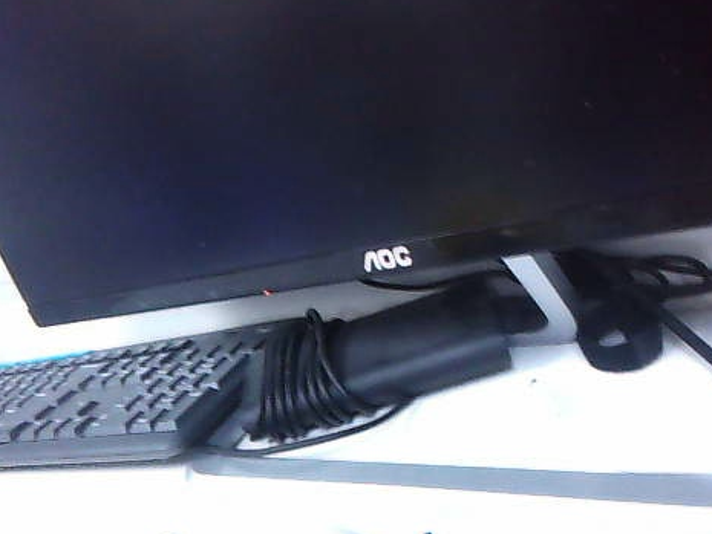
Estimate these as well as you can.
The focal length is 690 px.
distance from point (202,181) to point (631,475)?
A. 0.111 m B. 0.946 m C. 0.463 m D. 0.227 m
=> D
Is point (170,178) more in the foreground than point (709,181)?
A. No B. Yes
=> A
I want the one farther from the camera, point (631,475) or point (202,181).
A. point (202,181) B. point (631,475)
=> A
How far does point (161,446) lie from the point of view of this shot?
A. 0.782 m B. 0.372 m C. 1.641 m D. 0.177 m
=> B
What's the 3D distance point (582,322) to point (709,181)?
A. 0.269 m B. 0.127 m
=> B
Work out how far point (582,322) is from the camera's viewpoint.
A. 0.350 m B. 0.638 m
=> A
